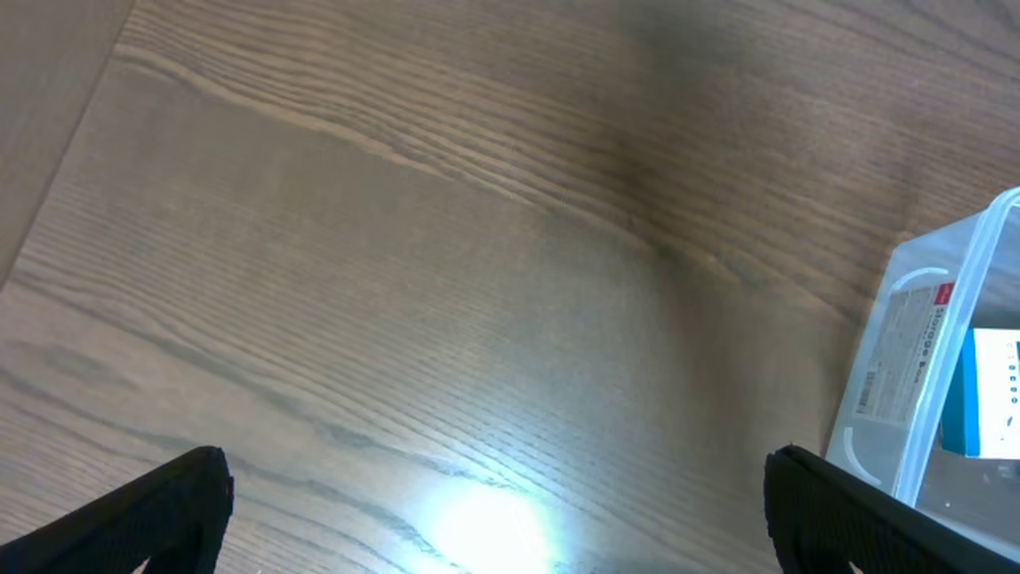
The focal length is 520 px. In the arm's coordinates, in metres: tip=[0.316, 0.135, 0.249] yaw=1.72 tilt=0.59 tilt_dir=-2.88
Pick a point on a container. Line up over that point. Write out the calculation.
Container: at (950, 281)
Spot straight below the gripper: (538, 387)
Gap right in the image ≈ 0.229 m
Gap up in the image ≈ 0.065 m
Image right, in the arm's axes = (cos(yaw), sin(yaw)) = (cos(1.72), sin(1.72)) = (-0.149, 0.989)
Image up, in the arm's axes = (-sin(yaw), cos(yaw)) = (-0.989, -0.149)
Move = gap right × image right + gap up × image up = 0.229 × (-0.149, 0.989) + 0.065 × (-0.989, -0.149) = (-0.098, 0.217) m
Target = tip + move = (0.316, 0.135) + (-0.098, 0.217) = (0.218, 0.352) m
Distance to move = √((-0.098)² + 0.217²) = 0.238 m
Lined up before the move (within 0.02 m)? 0.238 ≥ 0.02, so no
